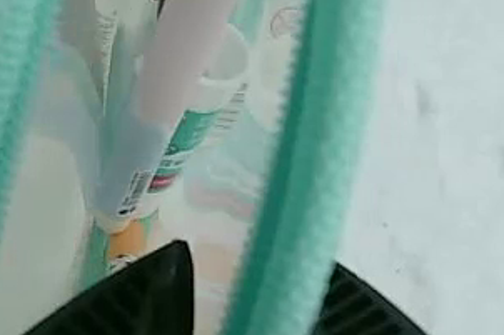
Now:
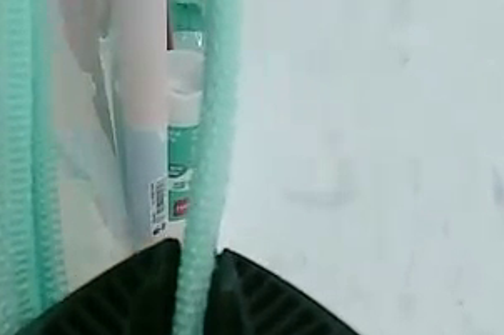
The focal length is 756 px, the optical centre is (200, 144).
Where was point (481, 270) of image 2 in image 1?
[414, 179]
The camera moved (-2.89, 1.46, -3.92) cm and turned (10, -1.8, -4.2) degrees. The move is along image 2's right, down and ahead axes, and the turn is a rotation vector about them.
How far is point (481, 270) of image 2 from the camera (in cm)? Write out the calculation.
Same point in image 1: (414, 179)
Lens distortion: small
With the camera's turn undone = (414, 179) rotated by (-10, 1.8, 4.2) degrees = (438, 332)
Disparity in y = 332 - 270 = 62 px
Pixels from centre = 332 - 144 = 188 px
Depth = (focal length · move down - pixels from centre · move ahead) / disparity = (756 · 1.46 - 188 · (-3.92)) / 62 = (1103.76 - (-736.96)) / 62 = 1840.72 / 62 = 29.7 cm
